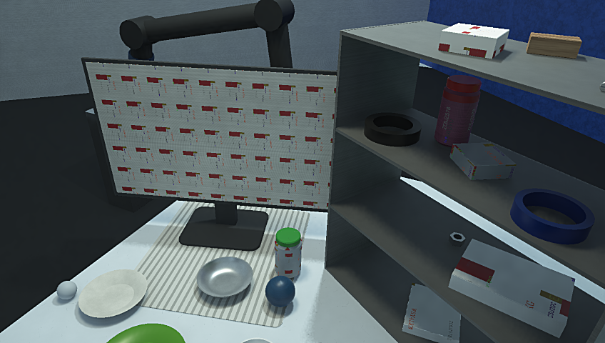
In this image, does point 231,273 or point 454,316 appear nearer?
point 454,316

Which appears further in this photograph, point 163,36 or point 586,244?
point 163,36

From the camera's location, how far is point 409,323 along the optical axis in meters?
0.836

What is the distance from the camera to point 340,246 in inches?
39.44

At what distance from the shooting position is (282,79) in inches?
35.38

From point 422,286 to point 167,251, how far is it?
633mm

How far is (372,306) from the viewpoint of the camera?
0.902 metres

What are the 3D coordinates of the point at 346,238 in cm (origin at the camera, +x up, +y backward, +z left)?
(-16.4, -99.9, -10.8)

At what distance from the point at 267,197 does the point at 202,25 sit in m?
0.480

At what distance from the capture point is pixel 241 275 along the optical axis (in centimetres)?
97.1

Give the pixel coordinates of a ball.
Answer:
(66, 289)

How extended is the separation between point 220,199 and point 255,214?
13.5 cm

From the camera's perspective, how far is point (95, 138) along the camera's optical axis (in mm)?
2081

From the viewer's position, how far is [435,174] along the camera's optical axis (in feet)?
2.186

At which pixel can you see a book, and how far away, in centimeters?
(514, 286), 66.6 centimeters

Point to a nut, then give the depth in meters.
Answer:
[456,239], 0.794 meters

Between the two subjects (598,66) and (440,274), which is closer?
(598,66)

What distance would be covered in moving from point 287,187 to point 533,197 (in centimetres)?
58.6

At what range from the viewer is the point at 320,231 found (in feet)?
3.724

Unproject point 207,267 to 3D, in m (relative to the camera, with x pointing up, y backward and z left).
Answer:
(-0.229, -0.970, 0.227)
